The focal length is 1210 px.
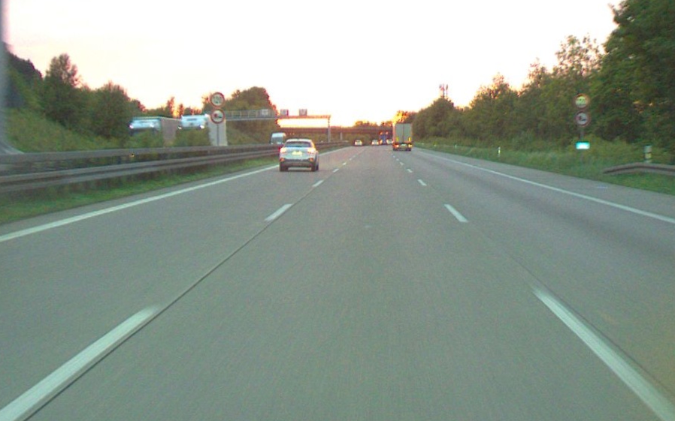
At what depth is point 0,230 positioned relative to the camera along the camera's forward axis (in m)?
20.9

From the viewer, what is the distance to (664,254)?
16.5 m

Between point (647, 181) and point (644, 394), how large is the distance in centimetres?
3342

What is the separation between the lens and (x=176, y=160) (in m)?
48.4

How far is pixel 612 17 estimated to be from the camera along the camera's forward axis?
53955mm

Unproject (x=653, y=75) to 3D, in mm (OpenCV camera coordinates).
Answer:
(14527, -5907, 54904)

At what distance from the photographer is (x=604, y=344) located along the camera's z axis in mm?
9227

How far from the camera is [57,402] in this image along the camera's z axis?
7.32 meters

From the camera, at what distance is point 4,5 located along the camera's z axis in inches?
1110

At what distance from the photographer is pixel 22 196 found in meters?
27.1

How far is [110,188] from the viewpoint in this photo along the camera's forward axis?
3484 cm

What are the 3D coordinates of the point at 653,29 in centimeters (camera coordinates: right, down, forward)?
(1364, -745, 5141)

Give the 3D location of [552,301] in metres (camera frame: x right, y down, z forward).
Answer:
(2.09, 0.84, 11.72)
